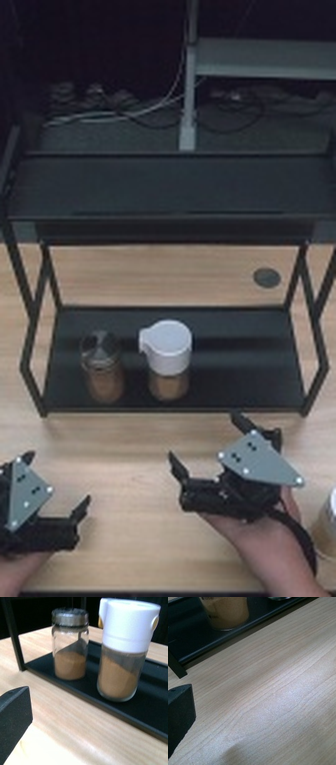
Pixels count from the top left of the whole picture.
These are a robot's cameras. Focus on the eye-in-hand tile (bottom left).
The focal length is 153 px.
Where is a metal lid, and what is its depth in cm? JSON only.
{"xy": [69, 618], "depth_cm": 20.2}
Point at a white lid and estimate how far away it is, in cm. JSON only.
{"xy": [124, 649], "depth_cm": 16.5}
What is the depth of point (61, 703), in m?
0.222
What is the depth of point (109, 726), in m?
0.192
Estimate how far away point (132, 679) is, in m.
0.193
